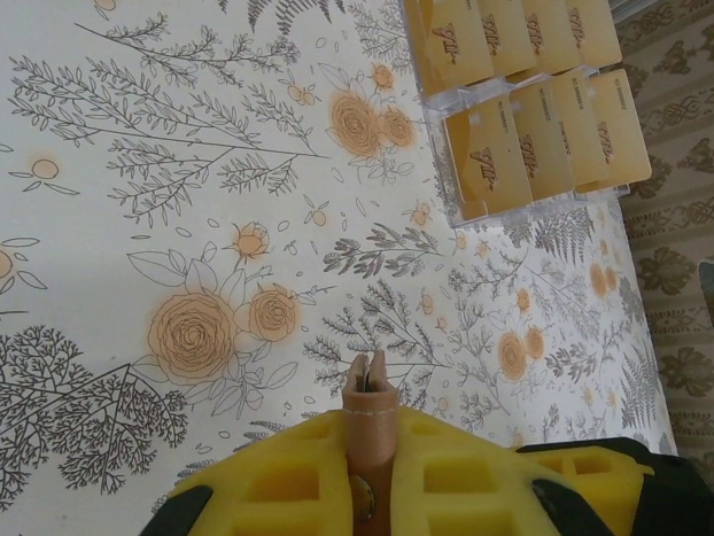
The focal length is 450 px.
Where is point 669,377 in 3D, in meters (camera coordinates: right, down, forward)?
(0.438, 0.153, 0.614)

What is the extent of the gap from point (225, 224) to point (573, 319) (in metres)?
0.371

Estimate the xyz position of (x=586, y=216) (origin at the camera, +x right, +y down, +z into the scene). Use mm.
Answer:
(271, -61, 524)

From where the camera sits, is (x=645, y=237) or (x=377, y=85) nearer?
(x=377, y=85)

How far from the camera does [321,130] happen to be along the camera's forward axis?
27.7 cm

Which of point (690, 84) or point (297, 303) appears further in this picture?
point (690, 84)

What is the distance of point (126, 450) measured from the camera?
175 millimetres

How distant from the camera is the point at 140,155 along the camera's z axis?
0.662ft

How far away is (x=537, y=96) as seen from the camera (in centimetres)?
33.3

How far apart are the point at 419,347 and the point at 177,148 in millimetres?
186

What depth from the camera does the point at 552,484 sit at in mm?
61

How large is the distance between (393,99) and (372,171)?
0.069 m

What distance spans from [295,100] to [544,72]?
19.9 cm

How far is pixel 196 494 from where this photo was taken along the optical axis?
62 millimetres

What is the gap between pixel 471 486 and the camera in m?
0.071

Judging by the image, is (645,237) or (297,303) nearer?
(297,303)

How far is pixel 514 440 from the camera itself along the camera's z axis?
343mm
